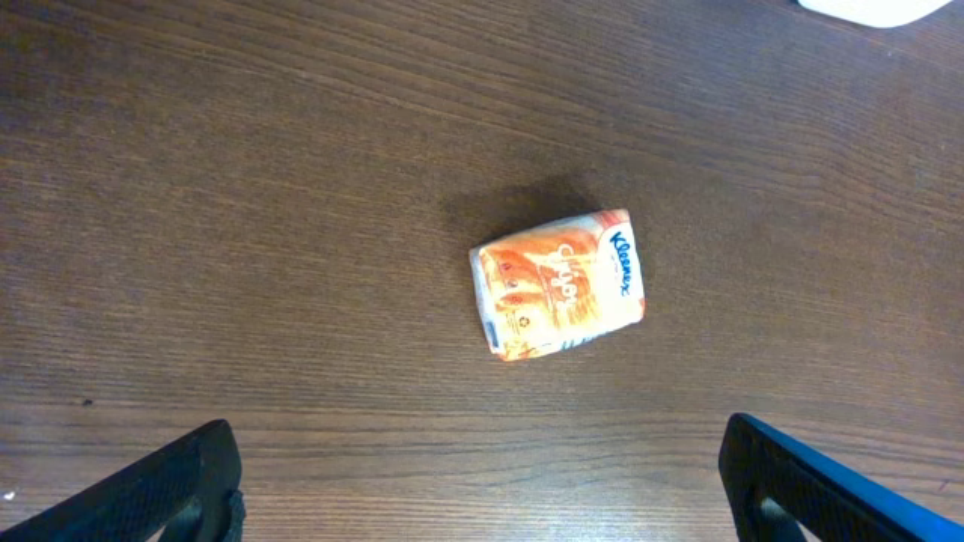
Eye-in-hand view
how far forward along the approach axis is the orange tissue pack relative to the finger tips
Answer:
~0.121m.
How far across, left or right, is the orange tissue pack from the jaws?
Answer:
0.034m to the right.
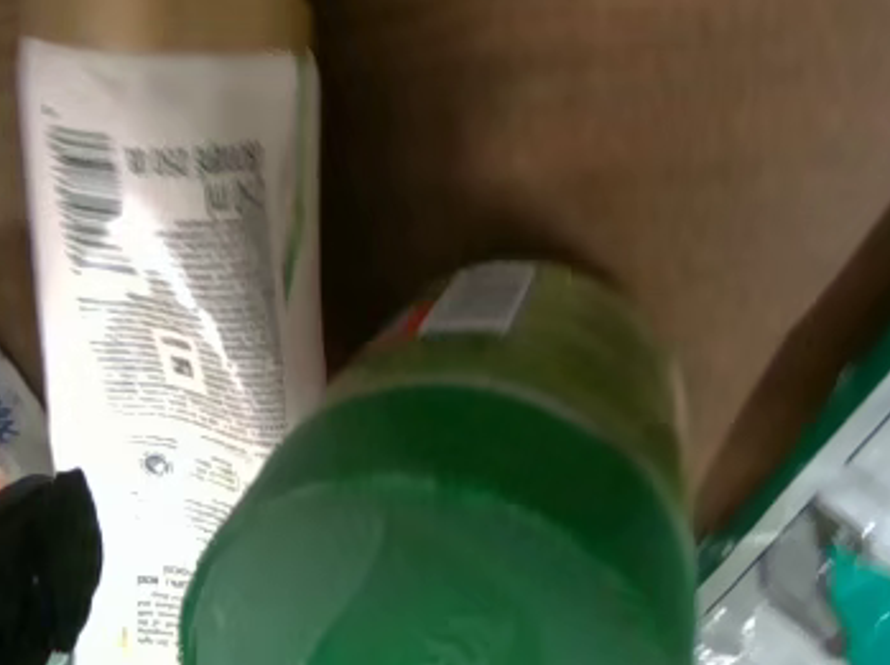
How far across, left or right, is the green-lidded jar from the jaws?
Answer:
0.003m to the left.
